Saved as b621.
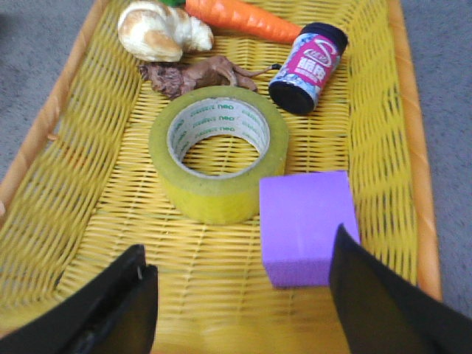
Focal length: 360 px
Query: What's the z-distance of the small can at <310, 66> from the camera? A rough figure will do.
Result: 33 centimetres
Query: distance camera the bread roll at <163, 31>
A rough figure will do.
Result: 33 centimetres
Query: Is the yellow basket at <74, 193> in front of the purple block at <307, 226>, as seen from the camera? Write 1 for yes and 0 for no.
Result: 0
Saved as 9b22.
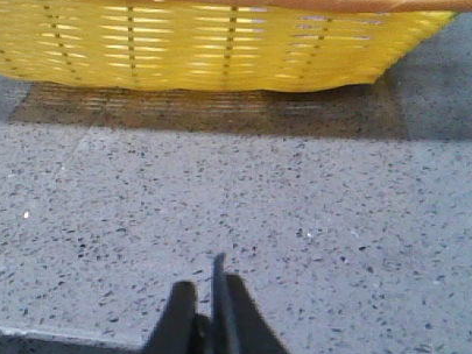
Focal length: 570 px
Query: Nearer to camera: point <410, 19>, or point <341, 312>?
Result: Point <341, 312>
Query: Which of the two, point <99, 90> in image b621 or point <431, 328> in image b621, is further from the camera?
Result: Point <99, 90> in image b621
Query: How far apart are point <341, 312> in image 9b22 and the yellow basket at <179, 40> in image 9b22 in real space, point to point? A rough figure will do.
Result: 14 centimetres
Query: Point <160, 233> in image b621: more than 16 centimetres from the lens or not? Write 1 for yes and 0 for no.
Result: 1
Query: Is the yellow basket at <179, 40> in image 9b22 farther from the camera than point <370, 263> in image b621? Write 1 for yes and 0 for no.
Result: 1
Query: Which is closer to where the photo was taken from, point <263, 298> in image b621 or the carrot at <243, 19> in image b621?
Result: Point <263, 298> in image b621
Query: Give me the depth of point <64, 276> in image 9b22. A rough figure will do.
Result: 21 centimetres
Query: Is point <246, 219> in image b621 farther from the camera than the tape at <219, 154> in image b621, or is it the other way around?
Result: The tape at <219, 154> in image b621
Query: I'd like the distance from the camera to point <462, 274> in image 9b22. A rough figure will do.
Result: 21 centimetres
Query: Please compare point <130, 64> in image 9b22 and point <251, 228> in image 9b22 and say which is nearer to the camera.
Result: Point <251, 228> in image 9b22
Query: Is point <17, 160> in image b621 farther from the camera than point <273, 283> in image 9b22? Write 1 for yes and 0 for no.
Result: 1
